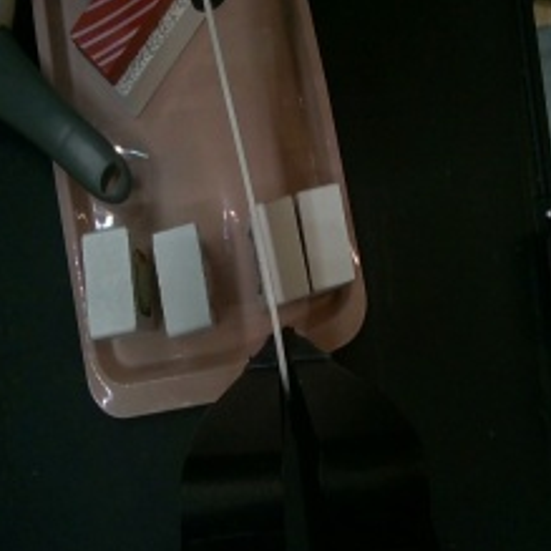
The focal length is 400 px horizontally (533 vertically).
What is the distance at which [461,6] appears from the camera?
0.25 metres

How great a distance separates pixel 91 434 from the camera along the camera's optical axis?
0.707 feet

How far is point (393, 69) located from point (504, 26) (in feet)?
0.25

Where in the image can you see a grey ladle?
[41,104]

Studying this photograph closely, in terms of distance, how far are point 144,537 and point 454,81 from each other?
27.6cm

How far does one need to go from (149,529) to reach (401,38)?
0.872 ft

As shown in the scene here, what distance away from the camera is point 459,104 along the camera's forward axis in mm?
250

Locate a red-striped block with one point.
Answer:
[129,8]

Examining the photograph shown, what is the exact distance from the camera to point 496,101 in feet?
0.82

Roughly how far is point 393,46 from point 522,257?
127 millimetres

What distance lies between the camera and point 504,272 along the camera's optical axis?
24.1cm

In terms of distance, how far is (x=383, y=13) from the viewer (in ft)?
0.81

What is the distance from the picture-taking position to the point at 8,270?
8.54 inches

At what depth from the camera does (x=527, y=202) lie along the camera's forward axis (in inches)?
9.70

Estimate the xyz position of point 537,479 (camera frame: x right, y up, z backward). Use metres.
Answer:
(0.154, -0.090, -0.229)

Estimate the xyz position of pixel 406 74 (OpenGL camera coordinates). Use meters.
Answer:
(0.082, 0.095, -0.249)
